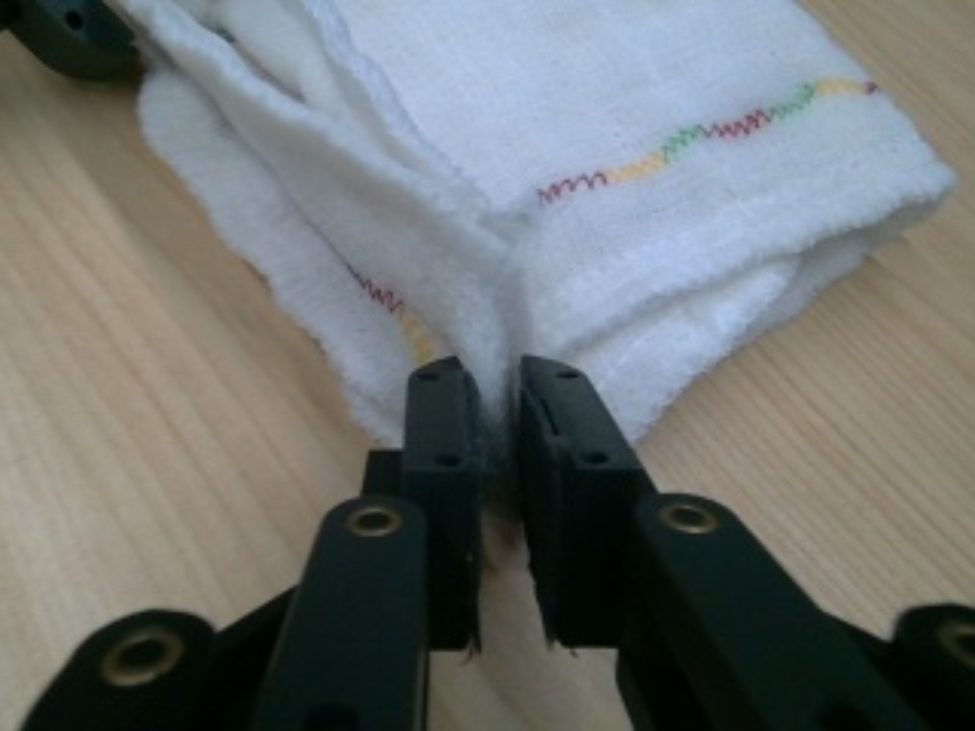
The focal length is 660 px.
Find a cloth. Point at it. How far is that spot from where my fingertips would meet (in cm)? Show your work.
Where the fingertips would meet: at (490, 403), depth ~ 11.2 cm
Cloth: at (574, 181), depth ~ 11.8 cm
Ahead = object depth - fingertip depth = 11.8 - 11.2 = 0.6 cm
Right of the fingertips ~ 1.5 cm
Down from the fingertips ~ -3.9 cm
Total distance = sqrt(ahead**2 + right**2 + down**2) = sqrt(0.6**2 + 1.5**2 + (-3.9)**2) = 4.2 cm
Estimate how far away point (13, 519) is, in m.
0.106
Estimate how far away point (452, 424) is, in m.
0.081
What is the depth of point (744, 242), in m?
0.112
